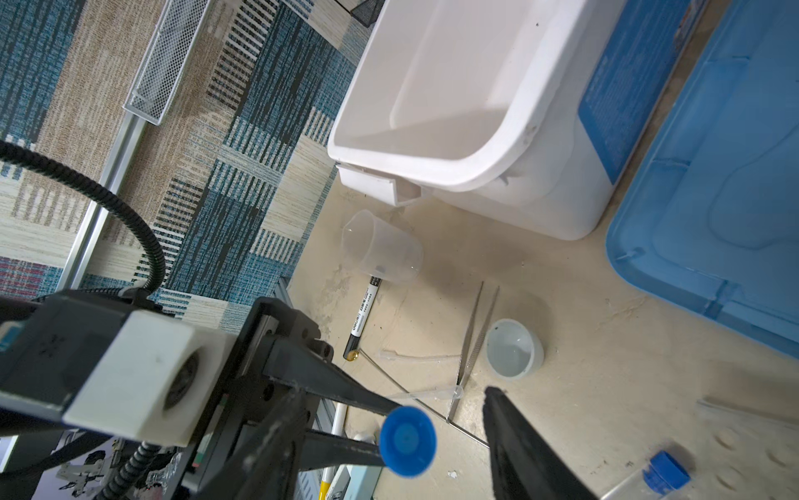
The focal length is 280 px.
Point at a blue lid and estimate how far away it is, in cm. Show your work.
Location: (406, 433)
Edges: (379, 434), (436, 448)
Size in the image = sqrt((436 - 379)^2 + (448 - 434)^2) = 59 px
True size ≈ 1.8 cm
Distance from the camera = focal length * true size / size in the image = 280 * 1.8 / 59 = 8.5 cm
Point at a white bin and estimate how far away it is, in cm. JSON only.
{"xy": [417, 105], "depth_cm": 33.1}
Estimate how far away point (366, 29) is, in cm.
71.7
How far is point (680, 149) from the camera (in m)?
0.210
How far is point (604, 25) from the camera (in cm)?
14.9
